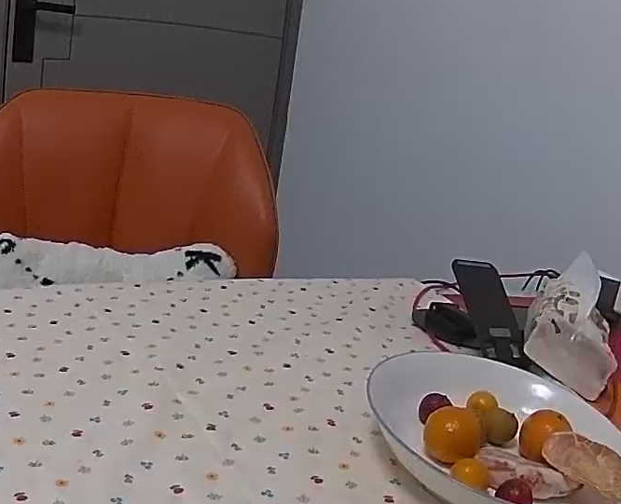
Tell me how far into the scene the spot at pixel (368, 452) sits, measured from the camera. 0.446 m, roughly.
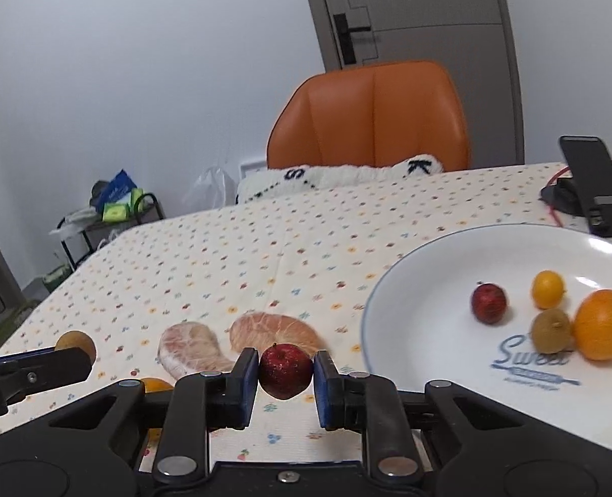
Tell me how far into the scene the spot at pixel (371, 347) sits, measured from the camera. 0.181 m, roughly.
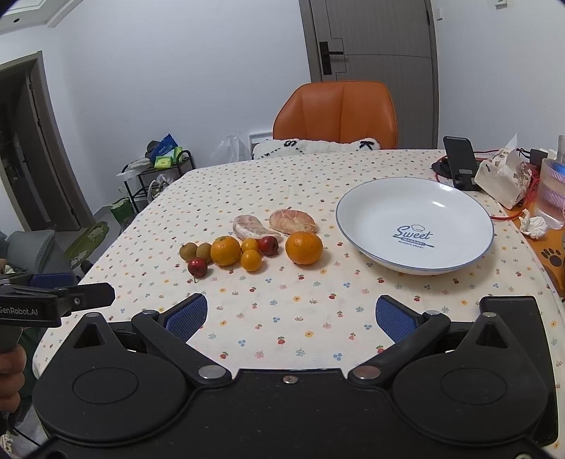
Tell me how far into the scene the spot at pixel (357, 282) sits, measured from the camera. 0.274 m, roughly.
